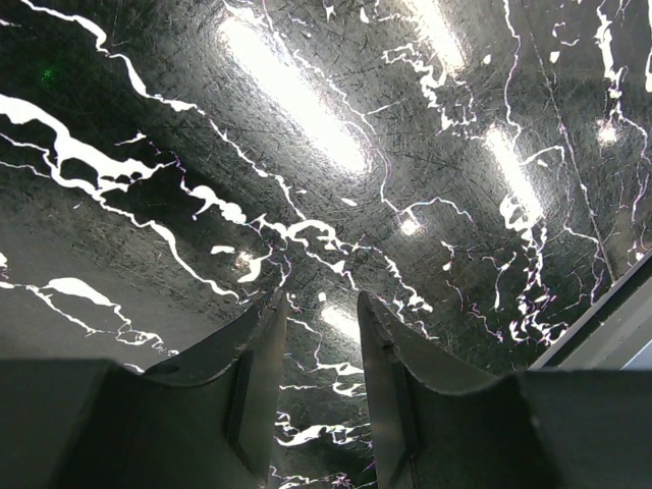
[request] What is the true 3D distance from point (240,445) to point (428,82), in centimeters?
[reply] 18.2 centimetres
[request] Seen from the camera, which is farther off, point (58,437) or point (400,410)?
[reply] point (400,410)
[request] Point (473,171) or point (204,469): which one is farther away from the camera?
[reply] point (473,171)
